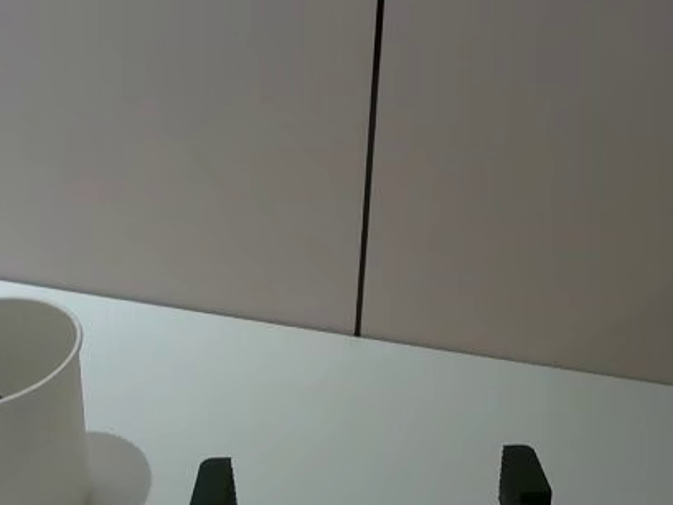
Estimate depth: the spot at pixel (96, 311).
roughly 573 mm

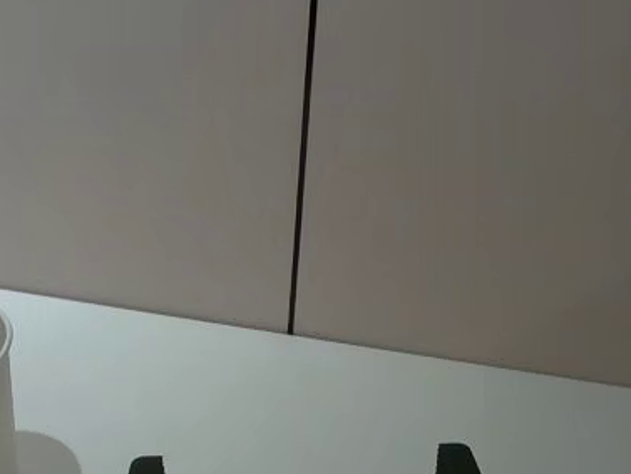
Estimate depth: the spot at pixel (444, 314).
roughly 531 mm

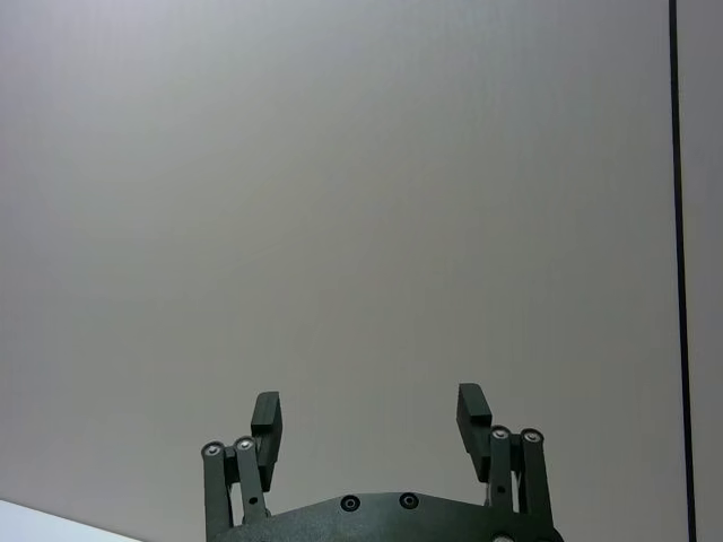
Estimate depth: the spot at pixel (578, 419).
roughly 355 mm

